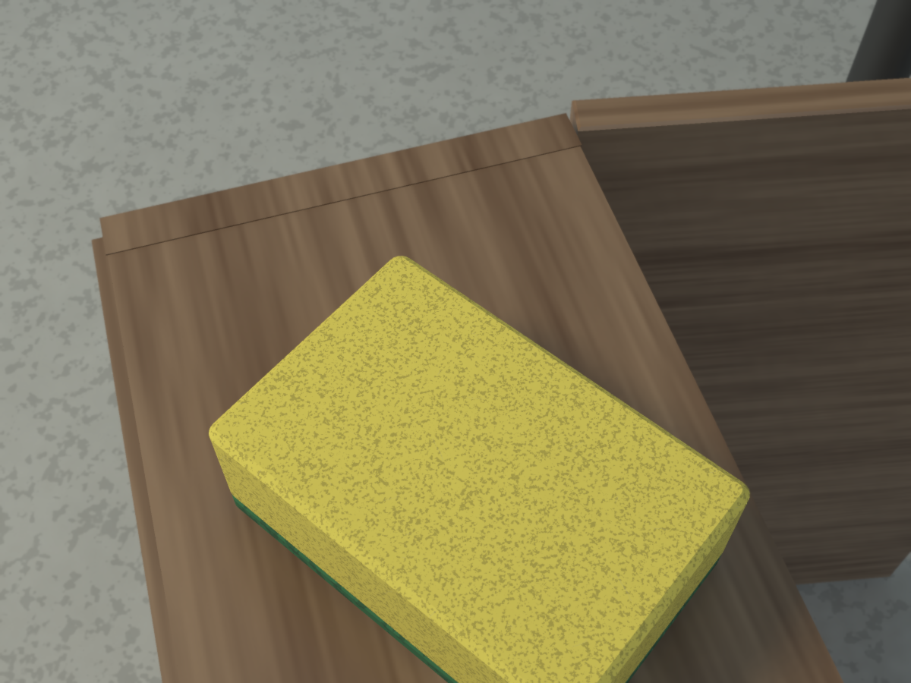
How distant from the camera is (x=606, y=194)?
15.53 inches

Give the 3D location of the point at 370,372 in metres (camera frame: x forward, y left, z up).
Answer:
(0.270, 0.020, -0.007)

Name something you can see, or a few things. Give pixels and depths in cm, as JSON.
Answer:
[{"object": "sponge", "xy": [475, 489], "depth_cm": 25.3}]

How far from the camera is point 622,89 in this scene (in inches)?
39.22

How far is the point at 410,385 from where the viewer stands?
0.879 ft

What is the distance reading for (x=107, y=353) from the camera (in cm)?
84.7

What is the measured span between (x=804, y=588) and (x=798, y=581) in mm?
11

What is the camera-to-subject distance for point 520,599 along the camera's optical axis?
0.783ft

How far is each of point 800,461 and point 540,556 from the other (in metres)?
0.38

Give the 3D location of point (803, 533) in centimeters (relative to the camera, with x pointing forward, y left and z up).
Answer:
(67.0, -20.6, -11.4)

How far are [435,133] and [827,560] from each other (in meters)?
0.48

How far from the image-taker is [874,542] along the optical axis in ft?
2.27

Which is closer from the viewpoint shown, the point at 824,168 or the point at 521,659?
the point at 521,659

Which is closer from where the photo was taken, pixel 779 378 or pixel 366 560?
pixel 366 560

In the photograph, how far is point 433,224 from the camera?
0.34 m

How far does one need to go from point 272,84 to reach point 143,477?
0.76 m

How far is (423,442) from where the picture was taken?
259 mm

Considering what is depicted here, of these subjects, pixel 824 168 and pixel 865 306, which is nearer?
pixel 824 168
